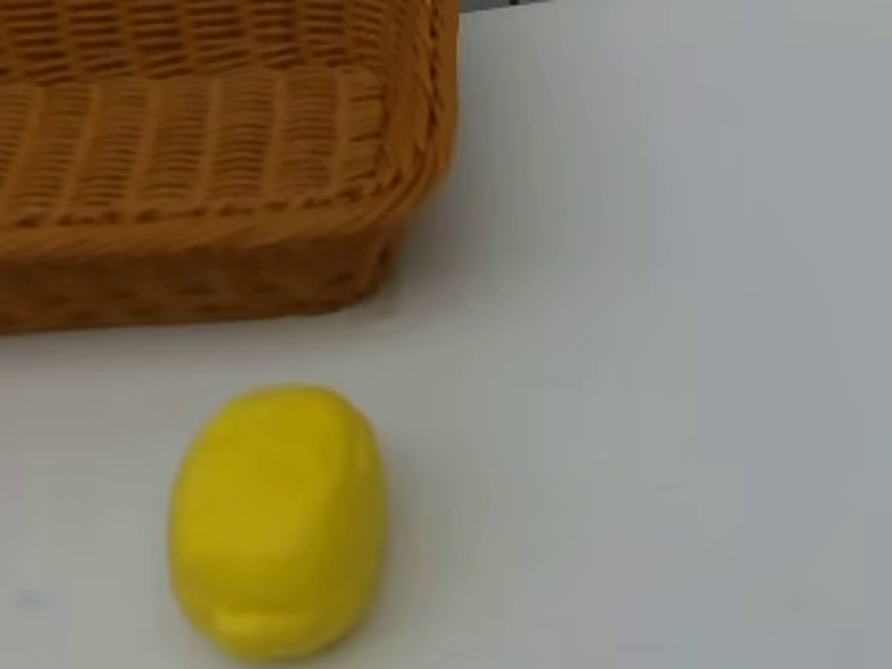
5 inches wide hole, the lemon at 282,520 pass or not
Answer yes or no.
yes
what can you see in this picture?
a smooth yellow rounded object, maybe a toy lemon, sits on a white surface in front of a brown woven basket.
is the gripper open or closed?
can't tell, the gripper isn't in view
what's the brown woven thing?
it's a wicker-style basket.
